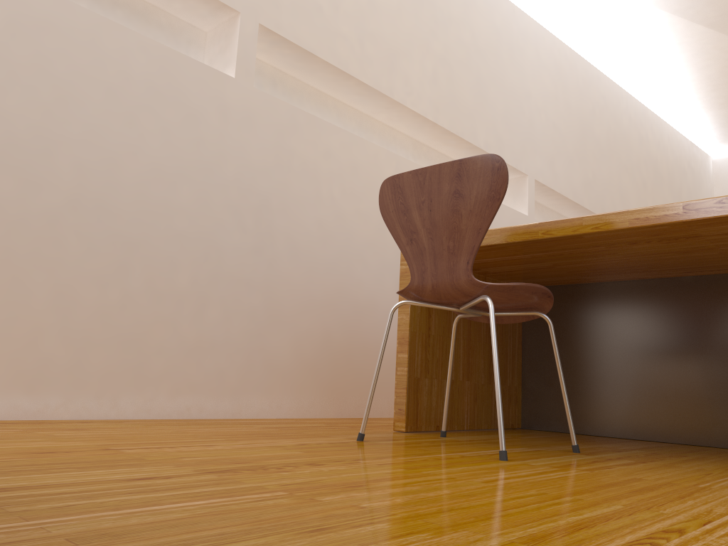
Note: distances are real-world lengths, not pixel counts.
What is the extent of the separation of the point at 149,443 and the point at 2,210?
32.9 inches

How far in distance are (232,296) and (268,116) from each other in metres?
0.70

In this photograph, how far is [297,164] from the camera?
8.14 feet

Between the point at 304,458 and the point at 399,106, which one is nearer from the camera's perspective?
the point at 304,458

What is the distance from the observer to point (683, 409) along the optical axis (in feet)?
6.83

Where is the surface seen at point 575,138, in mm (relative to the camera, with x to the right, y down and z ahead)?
(1510, -962, 4501)

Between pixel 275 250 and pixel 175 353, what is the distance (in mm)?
556

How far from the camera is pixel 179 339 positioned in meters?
2.04

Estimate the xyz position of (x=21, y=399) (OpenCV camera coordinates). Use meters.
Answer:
(-0.91, 0.34, 1.68)

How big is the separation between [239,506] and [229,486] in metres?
0.13

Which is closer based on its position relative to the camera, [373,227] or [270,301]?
[270,301]

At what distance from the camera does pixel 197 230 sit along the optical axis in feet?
6.96

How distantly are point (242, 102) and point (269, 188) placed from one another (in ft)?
1.07

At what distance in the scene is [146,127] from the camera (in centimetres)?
201

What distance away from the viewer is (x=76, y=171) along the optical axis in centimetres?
183

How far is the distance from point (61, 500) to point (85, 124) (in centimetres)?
145

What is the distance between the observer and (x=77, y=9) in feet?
6.15

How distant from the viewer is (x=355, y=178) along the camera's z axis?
2725 mm

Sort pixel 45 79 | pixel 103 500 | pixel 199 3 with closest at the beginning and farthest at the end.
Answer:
1. pixel 103 500
2. pixel 45 79
3. pixel 199 3

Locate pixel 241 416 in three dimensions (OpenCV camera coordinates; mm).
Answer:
(-427, 498, 2193)

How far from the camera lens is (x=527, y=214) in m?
3.88

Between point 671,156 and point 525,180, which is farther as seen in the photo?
point 671,156

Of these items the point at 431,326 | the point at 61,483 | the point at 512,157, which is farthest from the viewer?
the point at 512,157
